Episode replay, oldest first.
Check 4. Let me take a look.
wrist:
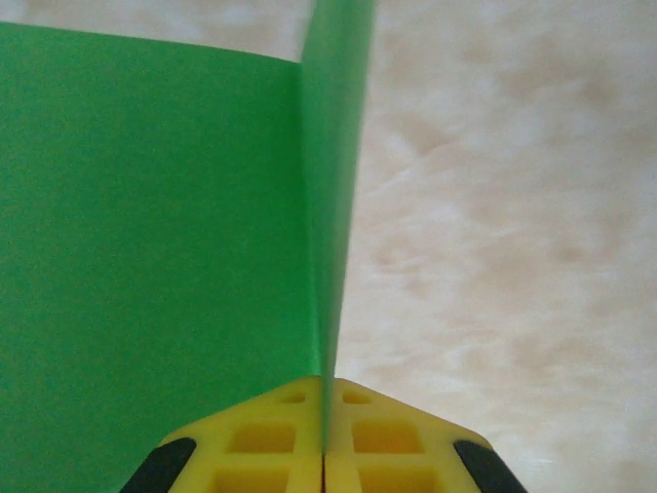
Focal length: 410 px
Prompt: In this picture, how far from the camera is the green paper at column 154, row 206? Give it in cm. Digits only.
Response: 22.6

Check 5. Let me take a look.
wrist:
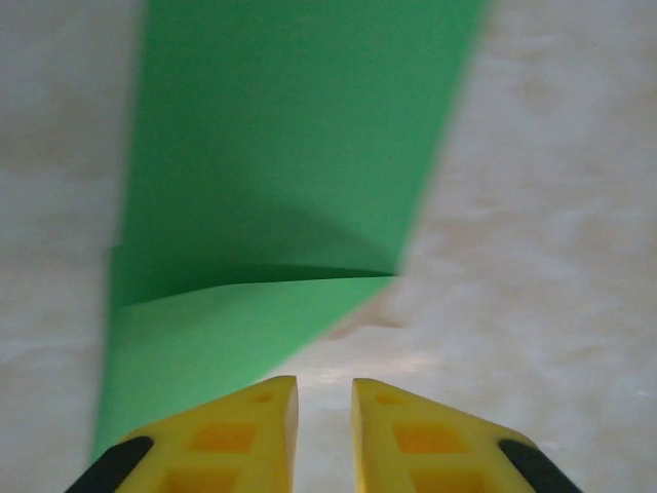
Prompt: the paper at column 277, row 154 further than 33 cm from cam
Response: No

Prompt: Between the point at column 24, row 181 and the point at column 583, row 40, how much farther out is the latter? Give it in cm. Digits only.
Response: 3.3

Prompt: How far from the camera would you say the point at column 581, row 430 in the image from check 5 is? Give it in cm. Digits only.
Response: 19.3

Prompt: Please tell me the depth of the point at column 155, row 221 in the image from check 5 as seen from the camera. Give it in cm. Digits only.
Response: 12.8

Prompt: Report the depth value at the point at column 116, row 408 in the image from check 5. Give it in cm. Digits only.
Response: 13.7

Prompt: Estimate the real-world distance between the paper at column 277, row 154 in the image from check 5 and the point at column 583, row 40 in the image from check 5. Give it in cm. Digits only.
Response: 12.4

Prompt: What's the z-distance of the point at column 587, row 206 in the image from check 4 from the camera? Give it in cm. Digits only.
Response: 30.9

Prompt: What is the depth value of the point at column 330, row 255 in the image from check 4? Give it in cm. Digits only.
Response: 26.0

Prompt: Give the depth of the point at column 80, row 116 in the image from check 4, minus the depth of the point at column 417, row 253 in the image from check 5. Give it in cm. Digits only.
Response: 6.7

